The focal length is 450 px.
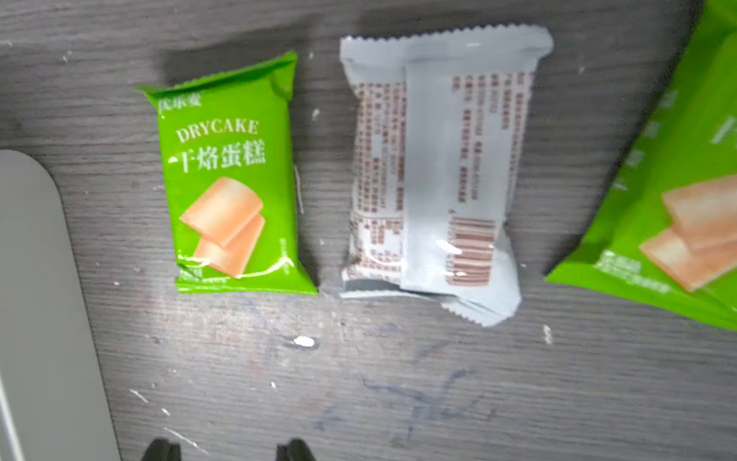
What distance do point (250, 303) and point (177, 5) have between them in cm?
10.5

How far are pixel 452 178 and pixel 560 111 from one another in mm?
38

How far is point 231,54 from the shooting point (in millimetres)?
144

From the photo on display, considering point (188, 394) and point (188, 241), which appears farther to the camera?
point (188, 394)

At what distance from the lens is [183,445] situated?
19.5cm

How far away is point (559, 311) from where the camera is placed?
17.2 cm

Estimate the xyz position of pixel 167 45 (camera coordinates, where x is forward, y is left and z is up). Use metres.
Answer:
(0.142, 0.069, 0.060)

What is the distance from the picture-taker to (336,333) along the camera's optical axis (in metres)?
0.176

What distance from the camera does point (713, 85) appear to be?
13.8 cm

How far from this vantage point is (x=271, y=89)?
5.30 inches

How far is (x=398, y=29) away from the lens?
14.3cm

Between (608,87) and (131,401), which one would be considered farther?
(131,401)

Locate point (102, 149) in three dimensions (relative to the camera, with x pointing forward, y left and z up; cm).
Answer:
(15.3, 10.1, 2.9)

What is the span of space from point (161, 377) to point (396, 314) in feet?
0.337

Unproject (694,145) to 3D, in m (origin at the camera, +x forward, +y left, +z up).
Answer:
(0.143, -0.080, 0.021)

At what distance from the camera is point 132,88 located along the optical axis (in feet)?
0.479

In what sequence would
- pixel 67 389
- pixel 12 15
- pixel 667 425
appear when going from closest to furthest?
pixel 12 15 → pixel 67 389 → pixel 667 425

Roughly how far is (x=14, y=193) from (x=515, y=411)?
0.194m

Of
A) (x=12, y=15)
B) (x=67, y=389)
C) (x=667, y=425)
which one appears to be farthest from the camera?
(x=667, y=425)

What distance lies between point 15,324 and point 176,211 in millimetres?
65

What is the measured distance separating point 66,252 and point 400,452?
15.2 cm

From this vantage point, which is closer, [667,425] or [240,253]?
[240,253]

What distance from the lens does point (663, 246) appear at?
152mm
